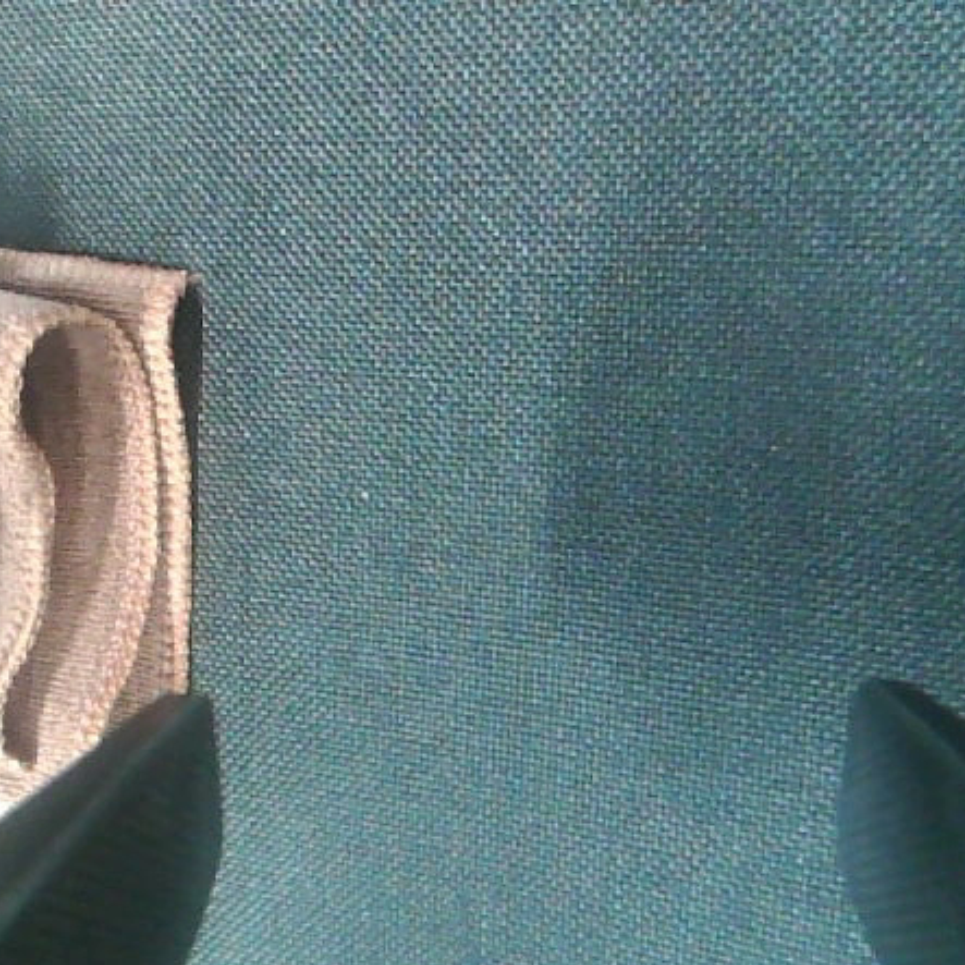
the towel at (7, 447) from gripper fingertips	11 centimeters
